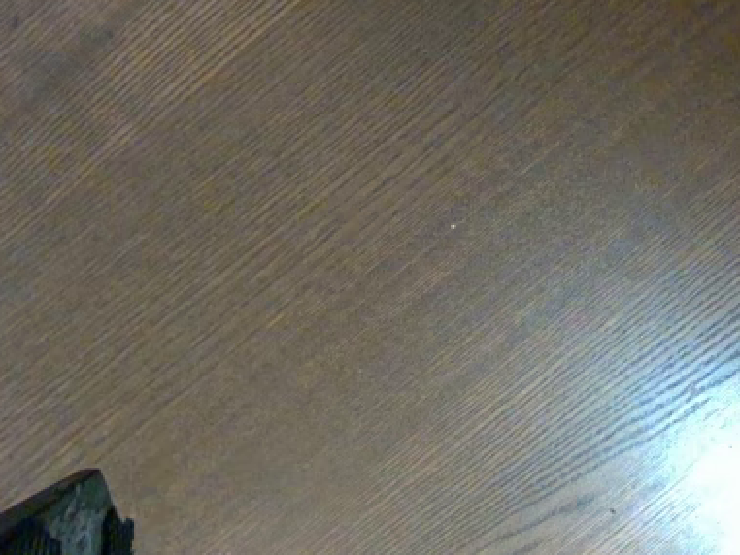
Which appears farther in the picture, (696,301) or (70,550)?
(696,301)

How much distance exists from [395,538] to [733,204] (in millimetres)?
233

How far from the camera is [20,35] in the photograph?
0.968 feet

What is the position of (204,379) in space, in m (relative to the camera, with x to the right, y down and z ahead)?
(-0.077, 0.048, 0.303)

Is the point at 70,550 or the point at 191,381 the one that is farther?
the point at 191,381

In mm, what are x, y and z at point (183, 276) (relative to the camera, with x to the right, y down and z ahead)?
(-86, 0, 300)

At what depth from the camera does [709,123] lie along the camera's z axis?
0.29m

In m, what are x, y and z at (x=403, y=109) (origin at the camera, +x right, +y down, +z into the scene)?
(0.016, -0.079, 0.296)

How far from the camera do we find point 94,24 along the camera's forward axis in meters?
0.29

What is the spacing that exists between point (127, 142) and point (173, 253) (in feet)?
0.18

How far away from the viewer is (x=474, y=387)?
30.2 cm

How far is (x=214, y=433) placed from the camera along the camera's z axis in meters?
0.30

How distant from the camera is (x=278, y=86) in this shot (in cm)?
29.6

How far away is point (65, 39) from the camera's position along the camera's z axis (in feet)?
0.97

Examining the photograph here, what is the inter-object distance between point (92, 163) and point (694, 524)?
34.0 cm

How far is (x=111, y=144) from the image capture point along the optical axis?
297 mm

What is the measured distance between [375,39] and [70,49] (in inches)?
5.47

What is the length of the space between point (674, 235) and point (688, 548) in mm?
158

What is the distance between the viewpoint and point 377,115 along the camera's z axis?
0.971 ft

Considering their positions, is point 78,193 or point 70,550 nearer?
point 70,550

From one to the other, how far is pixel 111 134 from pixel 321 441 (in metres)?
0.17
